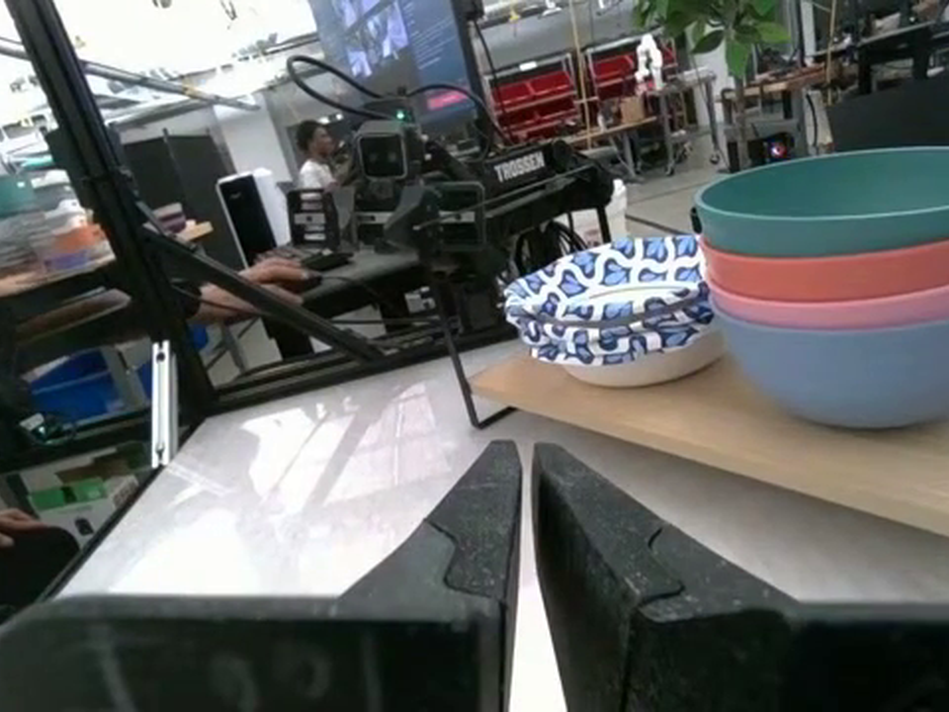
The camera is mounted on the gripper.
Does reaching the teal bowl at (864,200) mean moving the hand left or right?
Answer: Going by the photo, right.
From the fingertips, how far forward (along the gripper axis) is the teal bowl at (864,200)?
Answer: About 28.6 cm.
